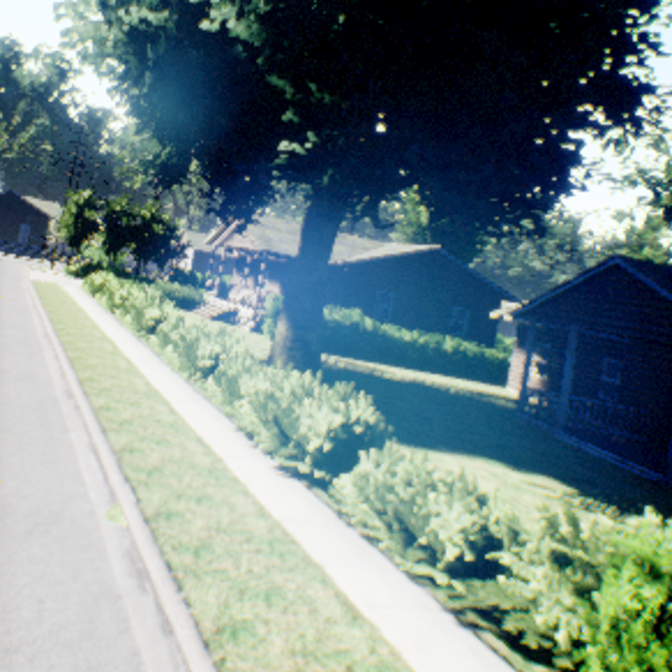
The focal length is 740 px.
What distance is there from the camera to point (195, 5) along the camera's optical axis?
873 inches

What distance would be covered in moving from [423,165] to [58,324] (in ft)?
44.0

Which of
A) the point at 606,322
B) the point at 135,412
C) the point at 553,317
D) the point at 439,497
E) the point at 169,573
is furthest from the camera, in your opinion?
the point at 553,317

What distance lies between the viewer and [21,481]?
9.58 meters

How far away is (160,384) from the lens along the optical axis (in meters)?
18.2

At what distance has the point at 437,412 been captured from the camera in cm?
2588

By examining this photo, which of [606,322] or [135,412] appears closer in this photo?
[135,412]

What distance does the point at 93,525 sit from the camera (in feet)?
29.1

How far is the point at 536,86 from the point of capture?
21261 mm

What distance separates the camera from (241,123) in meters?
21.4

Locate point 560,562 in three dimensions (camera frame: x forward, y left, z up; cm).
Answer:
(897, -221, -222)

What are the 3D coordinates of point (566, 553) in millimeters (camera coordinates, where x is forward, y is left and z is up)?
(8733, -2223, -2075)

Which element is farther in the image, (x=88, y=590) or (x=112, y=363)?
(x=112, y=363)

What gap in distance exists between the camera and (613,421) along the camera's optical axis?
30.0 m

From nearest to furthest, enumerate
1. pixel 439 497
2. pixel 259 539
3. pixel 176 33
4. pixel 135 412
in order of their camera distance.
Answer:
pixel 259 539 < pixel 439 497 < pixel 135 412 < pixel 176 33

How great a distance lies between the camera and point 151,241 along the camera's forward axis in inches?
2253

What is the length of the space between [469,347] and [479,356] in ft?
2.21

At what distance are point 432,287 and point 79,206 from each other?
1113 inches

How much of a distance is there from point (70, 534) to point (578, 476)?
14540mm

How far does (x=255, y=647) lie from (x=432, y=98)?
14910 millimetres

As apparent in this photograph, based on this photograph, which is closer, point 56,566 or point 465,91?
point 56,566

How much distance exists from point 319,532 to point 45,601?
14.2ft

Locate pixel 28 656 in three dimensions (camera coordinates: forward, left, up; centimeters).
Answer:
(600, 243, -244)
